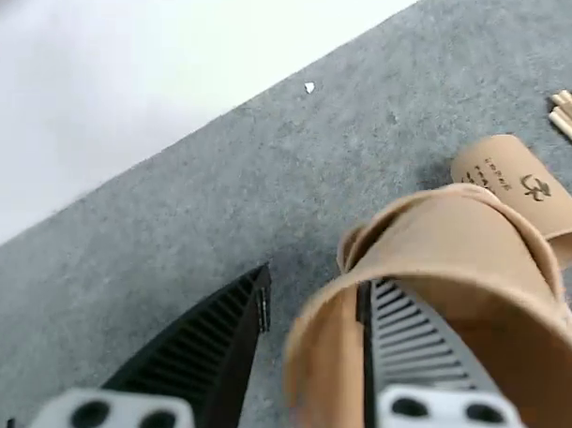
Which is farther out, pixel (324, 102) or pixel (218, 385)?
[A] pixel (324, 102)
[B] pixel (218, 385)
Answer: A
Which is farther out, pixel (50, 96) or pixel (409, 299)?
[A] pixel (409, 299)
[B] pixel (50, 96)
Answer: B
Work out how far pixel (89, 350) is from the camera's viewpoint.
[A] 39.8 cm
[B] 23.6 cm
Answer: A
